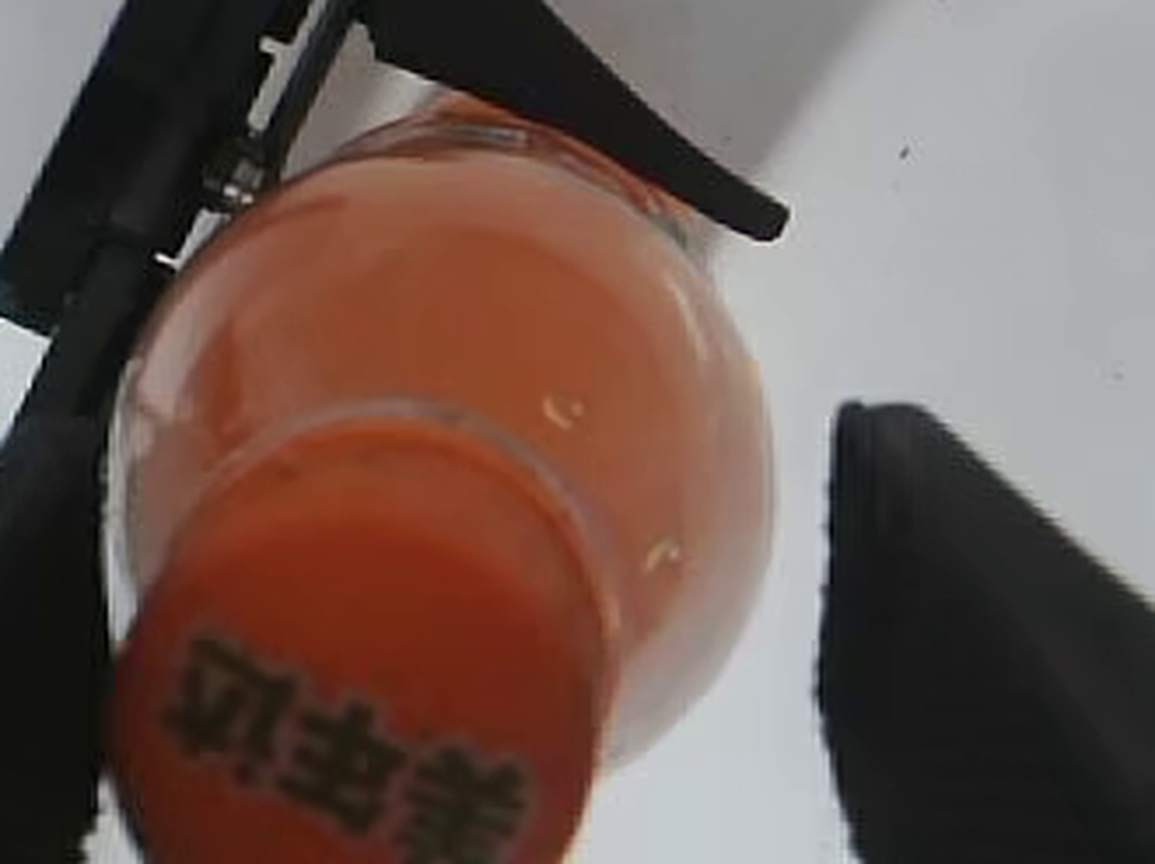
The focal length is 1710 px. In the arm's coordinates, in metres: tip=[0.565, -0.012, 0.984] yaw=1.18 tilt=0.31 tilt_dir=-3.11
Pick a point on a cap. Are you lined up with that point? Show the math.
Cap: at (358, 743)
Spot straight below the gripper: (471, 547)
Gap right in the picture ~ -0.005 m
Gap up in the picture ~ -0.004 m
Picture right, in the arm's axes = (cos(yaw), sin(yaw)) = (cos(1.18), sin(1.18)) = (0.381, 0.925)
Picture up, in the arm's axes = (-sin(yaw), cos(yaw)) = (-0.925, 0.381)
Move = gap right * picture right + gap up * picture up = -0.005 * (0.381, 0.925) + (-0.004) * (-0.925, 0.381) = (0.002, -0.006) m
Target = tip + move = (0.565, -0.012) + (0.002, -0.006) = (0.567, -0.018) m
Distance to move = sqrt(0.002**2 + (-0.006)**2) = 0.006 m
Lined up (within 0.02 m)? 0.006 < 0.02, so yes
